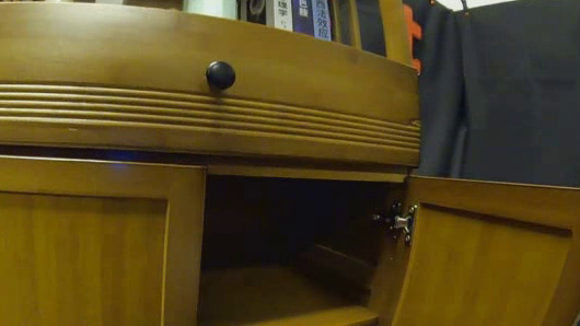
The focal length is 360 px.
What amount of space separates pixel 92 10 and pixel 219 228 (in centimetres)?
47.5

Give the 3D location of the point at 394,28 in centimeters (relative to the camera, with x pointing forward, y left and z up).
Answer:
(42.5, -15.0, 19.8)

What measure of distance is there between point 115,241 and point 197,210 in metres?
0.07

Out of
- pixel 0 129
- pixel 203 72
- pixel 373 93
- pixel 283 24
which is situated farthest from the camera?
pixel 283 24

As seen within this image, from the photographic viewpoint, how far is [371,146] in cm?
36.1

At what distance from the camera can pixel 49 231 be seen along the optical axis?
0.22 meters

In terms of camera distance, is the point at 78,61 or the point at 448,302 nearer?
the point at 78,61

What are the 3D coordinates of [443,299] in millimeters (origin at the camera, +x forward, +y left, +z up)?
(325, -175, -156)

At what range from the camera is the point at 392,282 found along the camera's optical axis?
15.57 inches

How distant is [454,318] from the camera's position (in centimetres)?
30.6

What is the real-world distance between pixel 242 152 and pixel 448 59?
107.0 cm

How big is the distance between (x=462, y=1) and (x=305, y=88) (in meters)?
1.18

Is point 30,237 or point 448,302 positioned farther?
point 448,302

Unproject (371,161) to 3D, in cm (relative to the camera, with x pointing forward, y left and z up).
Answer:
(35.9, -8.6, 0.2)

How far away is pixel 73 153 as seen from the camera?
230mm

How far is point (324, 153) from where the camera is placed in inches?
12.99

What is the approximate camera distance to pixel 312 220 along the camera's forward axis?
1.891 feet

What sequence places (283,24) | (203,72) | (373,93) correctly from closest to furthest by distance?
(203,72) → (373,93) → (283,24)

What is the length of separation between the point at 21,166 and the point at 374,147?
1.079 feet

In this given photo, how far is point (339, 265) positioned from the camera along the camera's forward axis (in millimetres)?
493

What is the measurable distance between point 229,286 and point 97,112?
362 mm

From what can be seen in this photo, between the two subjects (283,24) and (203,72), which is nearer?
(203,72)

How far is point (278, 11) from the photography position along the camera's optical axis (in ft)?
1.79
